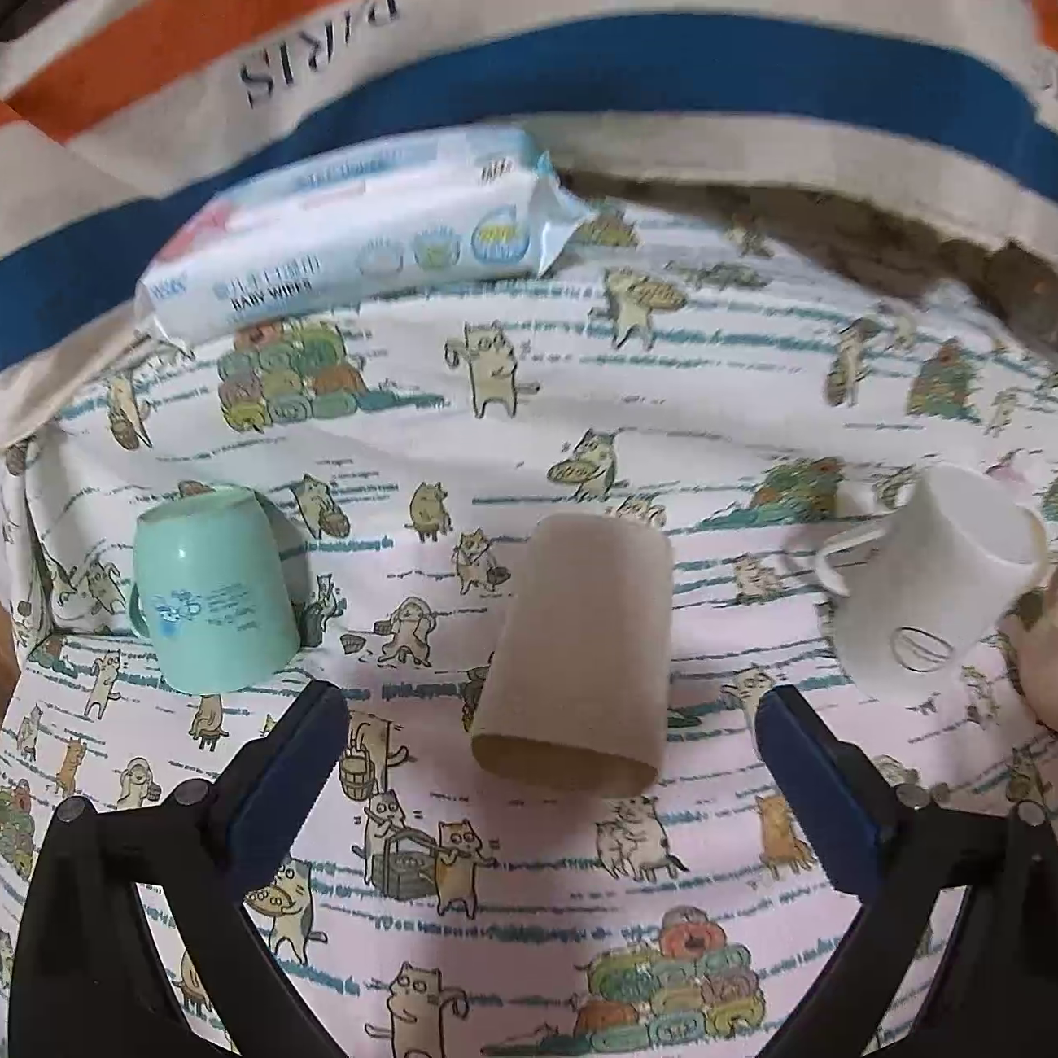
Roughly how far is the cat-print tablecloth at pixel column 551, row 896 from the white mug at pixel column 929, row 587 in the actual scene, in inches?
Just about 8.1in.
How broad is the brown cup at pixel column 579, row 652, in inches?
It measures about 2.5in.
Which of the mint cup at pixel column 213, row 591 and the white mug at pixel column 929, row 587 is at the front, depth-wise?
Pretty sure it's the white mug.
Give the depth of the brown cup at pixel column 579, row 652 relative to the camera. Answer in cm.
Depth: 16.9cm.
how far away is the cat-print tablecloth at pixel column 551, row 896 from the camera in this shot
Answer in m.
Looks like 0.163m.
